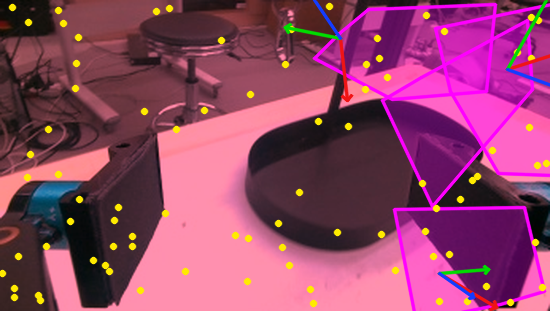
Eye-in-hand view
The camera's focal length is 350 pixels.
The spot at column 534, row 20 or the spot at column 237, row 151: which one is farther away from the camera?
spot at column 534, row 20

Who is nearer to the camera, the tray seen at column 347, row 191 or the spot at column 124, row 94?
tray seen at column 347, row 191

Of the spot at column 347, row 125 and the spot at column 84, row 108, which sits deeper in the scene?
spot at column 84, row 108

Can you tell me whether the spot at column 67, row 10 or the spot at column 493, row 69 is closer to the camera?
spot at column 67, row 10

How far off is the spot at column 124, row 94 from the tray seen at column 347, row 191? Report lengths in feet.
5.2

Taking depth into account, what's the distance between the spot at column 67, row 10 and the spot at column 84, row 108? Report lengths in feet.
1.4

